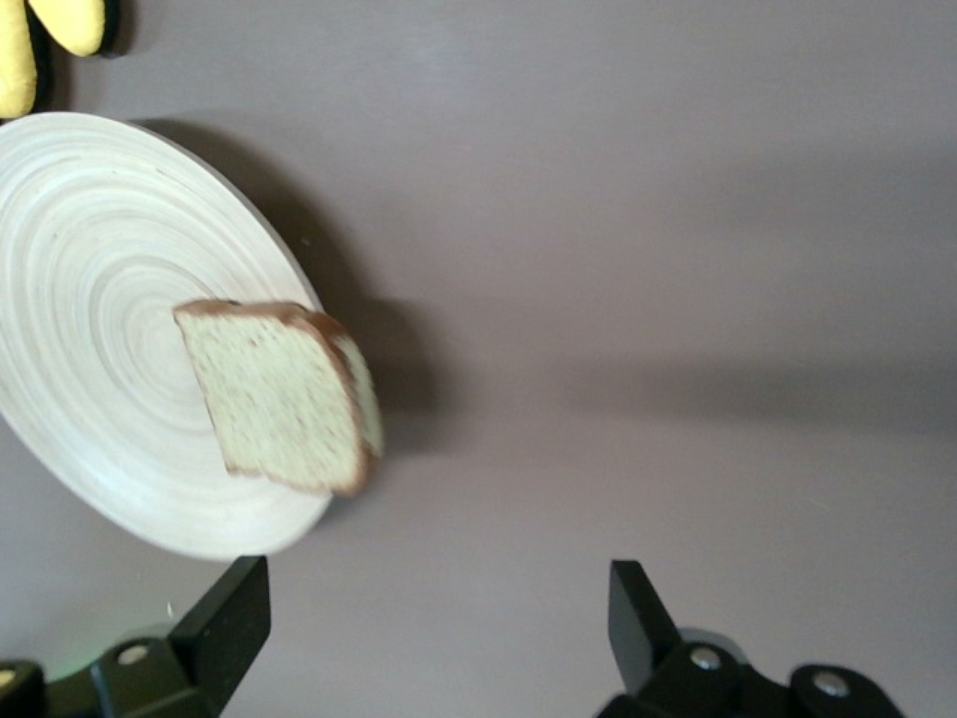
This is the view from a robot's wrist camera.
From the current fingertip position, the plate located at [121, 228] is reached by moving 21 cm left, 12 cm up and 21 cm forward.
The approach-axis offset between the TCP and the bread located at [280, 370] is 16 cm.
To aim the arm at the bread located at [280, 370], jog it 10 cm left and 4 cm up.
